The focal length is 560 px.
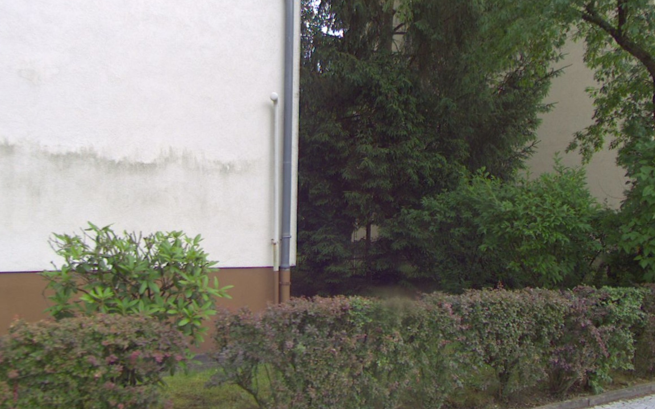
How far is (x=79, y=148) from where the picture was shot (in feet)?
17.0

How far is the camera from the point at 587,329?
4.88 meters

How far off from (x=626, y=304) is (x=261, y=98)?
13.5 ft

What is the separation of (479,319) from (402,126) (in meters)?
6.56

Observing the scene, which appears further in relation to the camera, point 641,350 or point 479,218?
point 479,218

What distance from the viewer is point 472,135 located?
38.7 feet

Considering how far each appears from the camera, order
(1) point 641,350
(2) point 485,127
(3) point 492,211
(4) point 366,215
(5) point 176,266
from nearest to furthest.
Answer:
(5) point 176,266 < (1) point 641,350 < (3) point 492,211 < (4) point 366,215 < (2) point 485,127

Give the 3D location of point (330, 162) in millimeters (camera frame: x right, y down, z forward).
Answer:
(34, -815, 11528)

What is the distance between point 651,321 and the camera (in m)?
5.92

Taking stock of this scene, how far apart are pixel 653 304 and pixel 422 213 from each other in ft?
10.1

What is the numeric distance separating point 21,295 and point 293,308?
14.7ft

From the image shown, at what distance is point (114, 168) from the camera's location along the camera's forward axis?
543cm

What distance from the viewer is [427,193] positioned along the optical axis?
854cm

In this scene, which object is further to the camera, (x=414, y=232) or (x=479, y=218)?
(x=414, y=232)

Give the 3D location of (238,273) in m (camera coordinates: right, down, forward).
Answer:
(-1.03, 0.76, 6.30)

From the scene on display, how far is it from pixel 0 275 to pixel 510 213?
17.2 feet

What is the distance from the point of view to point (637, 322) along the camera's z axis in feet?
18.5

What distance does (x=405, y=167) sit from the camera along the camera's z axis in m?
9.83

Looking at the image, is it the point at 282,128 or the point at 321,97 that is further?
the point at 321,97

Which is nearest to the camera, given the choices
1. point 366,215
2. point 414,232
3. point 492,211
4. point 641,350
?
point 641,350

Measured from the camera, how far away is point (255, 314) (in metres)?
6.35

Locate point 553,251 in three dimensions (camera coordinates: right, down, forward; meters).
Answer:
(2.62, 0.54, 7.01)

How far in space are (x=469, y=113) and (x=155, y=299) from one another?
865 centimetres
